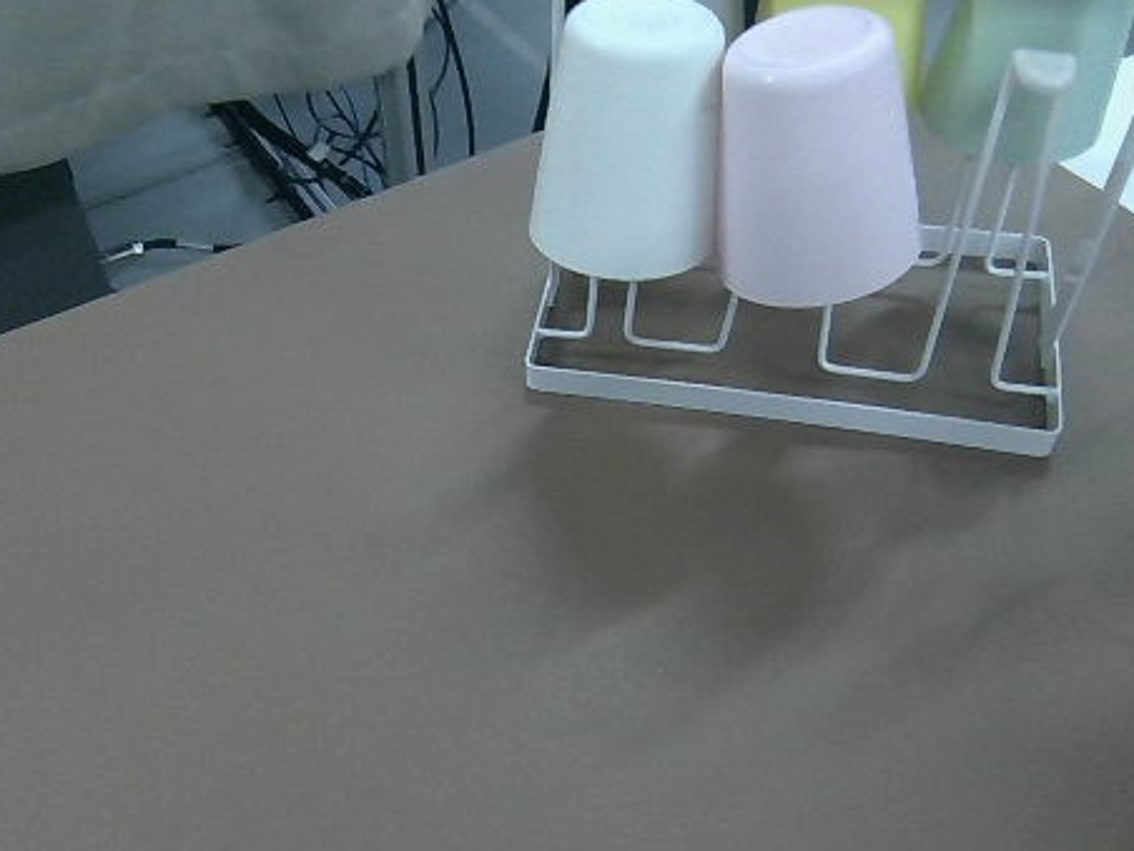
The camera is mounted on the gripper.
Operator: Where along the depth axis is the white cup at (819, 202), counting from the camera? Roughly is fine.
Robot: It's roughly 40 centimetres from the lens.
